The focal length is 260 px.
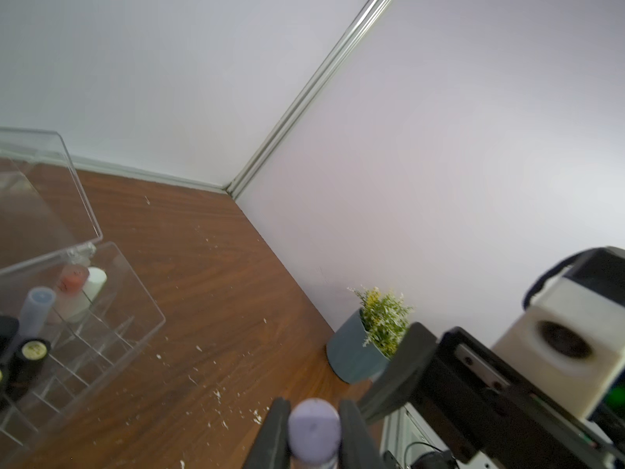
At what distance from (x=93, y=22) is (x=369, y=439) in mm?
524

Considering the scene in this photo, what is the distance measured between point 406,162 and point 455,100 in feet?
0.52

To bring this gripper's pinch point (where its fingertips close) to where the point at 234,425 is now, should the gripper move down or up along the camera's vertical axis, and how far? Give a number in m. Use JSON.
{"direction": "down", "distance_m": 0.178}

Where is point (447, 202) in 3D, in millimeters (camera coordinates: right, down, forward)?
(316, -67, 627)

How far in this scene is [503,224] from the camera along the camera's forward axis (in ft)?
1.92

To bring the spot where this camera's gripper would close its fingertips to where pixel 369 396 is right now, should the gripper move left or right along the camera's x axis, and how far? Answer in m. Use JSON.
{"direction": "right", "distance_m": 0.035}

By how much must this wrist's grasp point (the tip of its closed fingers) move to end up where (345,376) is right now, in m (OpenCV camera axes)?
(0.072, 0.231, 0.462)

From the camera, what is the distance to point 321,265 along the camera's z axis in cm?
74.0

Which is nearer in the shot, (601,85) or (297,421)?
(297,421)

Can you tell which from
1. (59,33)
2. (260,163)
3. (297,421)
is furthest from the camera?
(260,163)

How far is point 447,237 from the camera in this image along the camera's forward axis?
2.057 feet

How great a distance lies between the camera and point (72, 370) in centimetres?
25.0

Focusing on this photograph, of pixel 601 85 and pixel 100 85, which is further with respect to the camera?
pixel 601 85

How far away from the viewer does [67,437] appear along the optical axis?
0.22 metres

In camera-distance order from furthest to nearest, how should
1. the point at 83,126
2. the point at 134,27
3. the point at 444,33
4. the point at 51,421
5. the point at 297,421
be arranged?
the point at 444,33 > the point at 83,126 > the point at 134,27 > the point at 51,421 > the point at 297,421

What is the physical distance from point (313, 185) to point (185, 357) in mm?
518

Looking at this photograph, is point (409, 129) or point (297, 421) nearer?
point (297, 421)

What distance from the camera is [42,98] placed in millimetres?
381

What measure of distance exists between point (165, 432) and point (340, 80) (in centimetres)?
75.8

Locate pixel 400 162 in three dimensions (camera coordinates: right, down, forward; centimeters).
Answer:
(21.6, -16.2, 66.4)

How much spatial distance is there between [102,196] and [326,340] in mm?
523

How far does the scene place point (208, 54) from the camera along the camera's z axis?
487mm

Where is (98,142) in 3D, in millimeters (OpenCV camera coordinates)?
(-376, -149, 471)

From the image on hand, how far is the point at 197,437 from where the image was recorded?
0.29 metres

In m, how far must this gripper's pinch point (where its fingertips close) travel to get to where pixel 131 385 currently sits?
0.29

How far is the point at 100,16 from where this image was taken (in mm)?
363

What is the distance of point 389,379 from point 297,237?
61.6 cm
